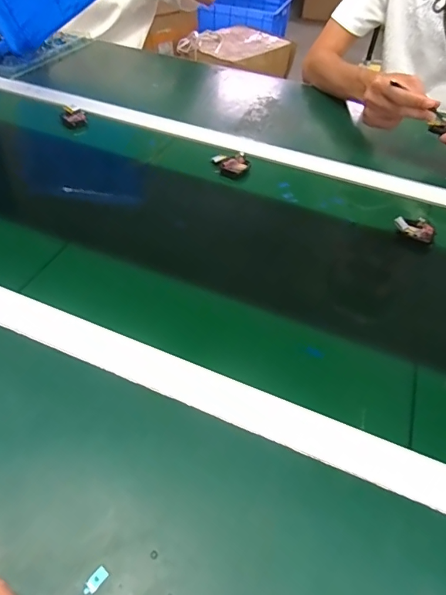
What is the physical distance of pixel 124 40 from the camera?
3.720 feet

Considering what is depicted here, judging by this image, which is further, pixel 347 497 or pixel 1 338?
pixel 1 338

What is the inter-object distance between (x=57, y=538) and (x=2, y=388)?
0.142 meters

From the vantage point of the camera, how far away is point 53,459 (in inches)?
14.11

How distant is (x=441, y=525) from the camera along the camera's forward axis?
350 mm

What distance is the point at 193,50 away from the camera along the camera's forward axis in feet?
7.109

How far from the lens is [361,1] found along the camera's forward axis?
83.4cm

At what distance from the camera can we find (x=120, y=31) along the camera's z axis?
1.105 m

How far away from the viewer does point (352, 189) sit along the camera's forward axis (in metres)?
0.819

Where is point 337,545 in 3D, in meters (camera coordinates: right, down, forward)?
(0.082, 0.180, 0.333)

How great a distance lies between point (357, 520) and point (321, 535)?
0.032 metres

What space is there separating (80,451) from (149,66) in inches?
37.86

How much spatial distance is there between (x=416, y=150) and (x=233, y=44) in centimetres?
172.5

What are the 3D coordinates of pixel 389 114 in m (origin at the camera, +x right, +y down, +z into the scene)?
(0.253, -0.279, 0.677)

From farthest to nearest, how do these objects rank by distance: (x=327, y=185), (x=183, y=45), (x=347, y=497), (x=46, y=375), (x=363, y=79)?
(x=183, y=45)
(x=327, y=185)
(x=363, y=79)
(x=46, y=375)
(x=347, y=497)

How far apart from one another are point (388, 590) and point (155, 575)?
160 millimetres

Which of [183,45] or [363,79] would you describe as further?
[183,45]

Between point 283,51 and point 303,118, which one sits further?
point 283,51

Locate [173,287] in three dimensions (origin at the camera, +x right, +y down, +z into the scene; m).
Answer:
(-0.055, -0.012, 0.490)

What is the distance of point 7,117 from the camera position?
0.875 metres

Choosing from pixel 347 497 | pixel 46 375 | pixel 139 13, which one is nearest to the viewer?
pixel 347 497

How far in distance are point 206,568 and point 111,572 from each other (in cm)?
6.5

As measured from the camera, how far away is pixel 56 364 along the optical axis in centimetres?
41.6
